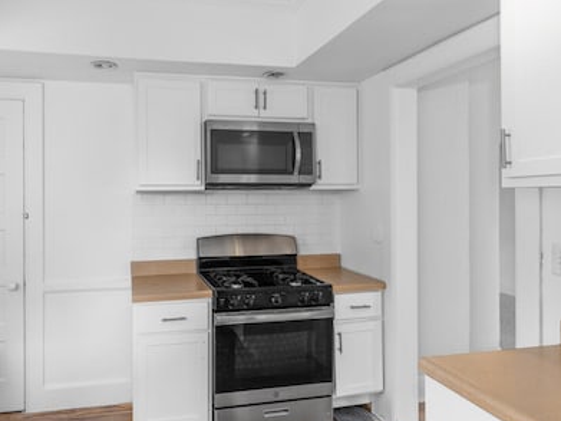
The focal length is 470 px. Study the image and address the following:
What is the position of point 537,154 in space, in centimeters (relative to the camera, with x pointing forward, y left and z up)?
(159, -80, 18)

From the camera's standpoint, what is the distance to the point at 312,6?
256 centimetres

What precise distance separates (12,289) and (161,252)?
101cm

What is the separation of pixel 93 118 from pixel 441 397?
263 centimetres

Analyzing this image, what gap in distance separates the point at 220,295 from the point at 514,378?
158cm

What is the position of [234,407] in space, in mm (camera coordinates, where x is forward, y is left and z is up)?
(2730, 276, -1133)

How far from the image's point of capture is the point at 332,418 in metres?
2.95

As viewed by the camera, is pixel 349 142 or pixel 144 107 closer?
pixel 144 107

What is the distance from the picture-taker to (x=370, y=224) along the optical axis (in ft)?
10.7

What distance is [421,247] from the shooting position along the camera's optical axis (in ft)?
11.4

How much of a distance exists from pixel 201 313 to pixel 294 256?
1.00 metres

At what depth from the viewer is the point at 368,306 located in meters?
3.07

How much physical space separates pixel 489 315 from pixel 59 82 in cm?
337

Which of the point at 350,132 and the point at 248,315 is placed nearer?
the point at 248,315

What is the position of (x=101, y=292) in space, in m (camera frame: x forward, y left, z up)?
(3.13, 1.25, -0.57)

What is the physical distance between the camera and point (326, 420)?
9.63 ft

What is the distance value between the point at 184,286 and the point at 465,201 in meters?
2.08

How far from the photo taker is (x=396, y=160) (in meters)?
2.99

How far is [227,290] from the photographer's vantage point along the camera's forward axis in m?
2.73

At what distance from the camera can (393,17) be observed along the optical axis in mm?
2113

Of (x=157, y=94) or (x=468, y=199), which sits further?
(x=468, y=199)
